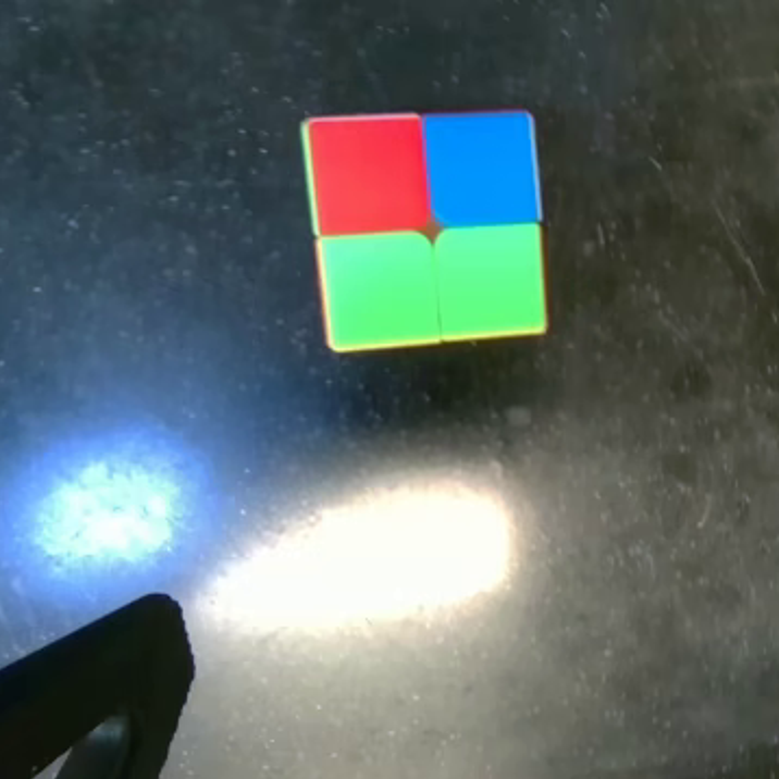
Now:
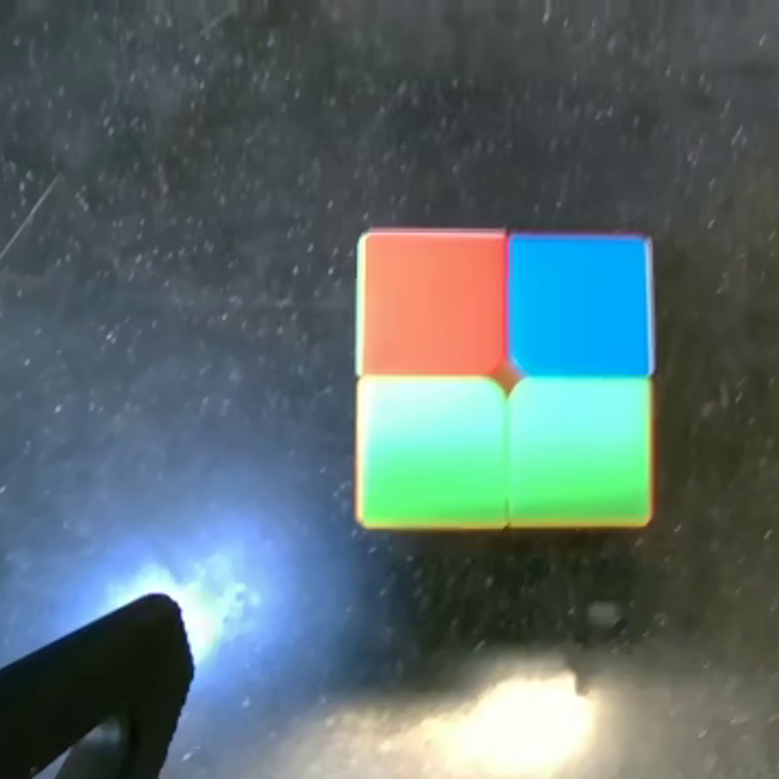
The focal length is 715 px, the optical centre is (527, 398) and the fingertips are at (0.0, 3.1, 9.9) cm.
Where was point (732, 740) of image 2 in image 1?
[620, 498]
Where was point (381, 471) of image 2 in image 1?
[342, 307]
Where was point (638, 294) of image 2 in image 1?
[526, 158]
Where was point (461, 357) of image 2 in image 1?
[394, 216]
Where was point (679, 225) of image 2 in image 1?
[558, 93]
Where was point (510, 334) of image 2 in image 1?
[430, 196]
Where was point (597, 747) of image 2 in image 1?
[521, 516]
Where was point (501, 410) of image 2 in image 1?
[429, 255]
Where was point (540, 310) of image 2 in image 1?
[452, 175]
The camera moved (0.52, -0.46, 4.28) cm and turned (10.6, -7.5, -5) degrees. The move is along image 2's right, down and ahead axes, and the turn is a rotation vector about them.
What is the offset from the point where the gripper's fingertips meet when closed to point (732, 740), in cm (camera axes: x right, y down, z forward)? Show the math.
Same point in image 1: (620, 498)
Lens distortion: small
With the camera's turn undone = (620, 498) rotated by (-10.6, 7.5, 5) degrees = (708, 655)
Shift in y = 655 − 740 = -85 px
Pixels from centre = 655 − 398 = 257 px
Depth = (focal length × move down − pixels from centre × move ahead) ÷ shift = (715 × (-0.46) − 257 × 4.28) ÷ (-85) = (-328.9 − 1099.96) ÷ (-85) = -1428.86 ÷ (-85) = 16.8 cm
Right of the camera = (x − centre x) × depth ÷ focal length = (732 − 527) × 16.8 ÷ 715 = 4.8 cm
Down from the camera = (y − centre y) × depth ÷ focal length = (740 − 398) × 16.8 ÷ 715 = 8.0 cm
Offset = (right, down, depth) − fingertips = (4.8, 8.0, 16.8) − (0.0, 3.1, 9.9) = (4.8, 4.9, 6.9) cm
Is that point where the fingertips would close? no
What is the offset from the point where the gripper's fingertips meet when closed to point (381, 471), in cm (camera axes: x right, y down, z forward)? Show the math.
Same point in image 1: (342, 307)
Lens distortion: small
With the camera's turn undone = (342, 307) rotated by (-10.6, 7.5, 5) degrees = (443, 429)
Shift in x = 443 − 381 = 62 px
Pixels from centre = 443 − 527 = -84 px
Depth = (focal length × move right − pixels from centre × move ahead) ÷ shift = (715 × 0.52 − (-84) × 4.28) ÷ 62 = (371.8 − (-359.52)) ÷ 62 = 731.32 ÷ 62 = 11.8 cm
Right of the camera = (x − centre x) × depth ÷ focal length = (381 − 527) × 11.8 ÷ 715 = -2.4 cm
Down from the camera = (y − centre y) × depth ÷ focal length = (471 − 398) × 11.8 ÷ 715 = 1.2 cm
Offset = (right, down, depth) − fingertips = (-2.4, 1.2, 11.8) − (0.0, 3.1, 9.9) = (-2.4, -1.9, 1.9) cm
Is that point where the fingertips would close? no
